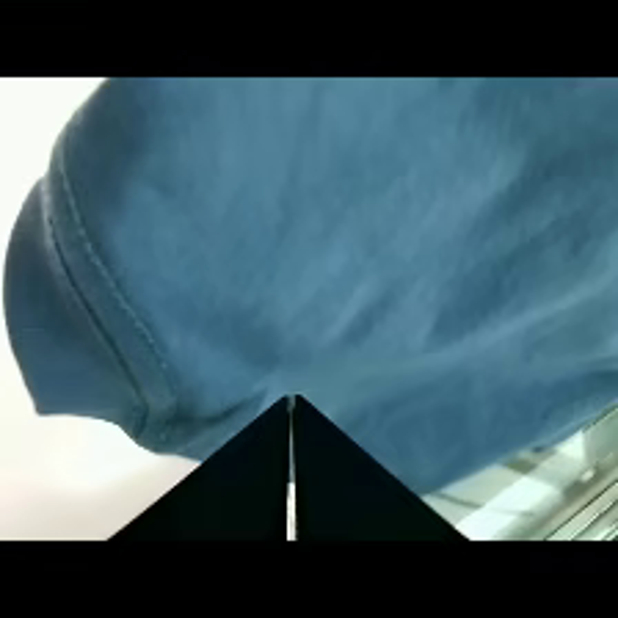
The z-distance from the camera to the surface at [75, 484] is 21 centimetres.
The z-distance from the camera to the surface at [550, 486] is 42 centimetres.
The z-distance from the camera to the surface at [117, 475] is 22 centimetres.
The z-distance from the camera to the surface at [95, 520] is 22 centimetres.
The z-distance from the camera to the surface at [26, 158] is 16 centimetres.
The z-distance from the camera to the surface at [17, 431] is 19 centimetres.
